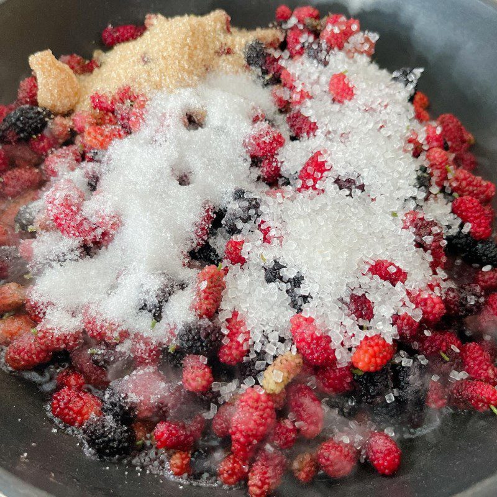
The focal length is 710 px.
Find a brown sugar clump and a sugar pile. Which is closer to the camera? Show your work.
Brown sugar clump: at (173, 54), depth ≈ 30.4 cm
Sugar pile: at (287, 217), depth ≈ 27.4 cm
Compare the depths: 27.4 < 30.4
Closer to the camera: sugar pile
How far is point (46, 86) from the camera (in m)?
0.301
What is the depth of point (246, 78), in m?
0.317
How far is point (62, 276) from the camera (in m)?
0.267
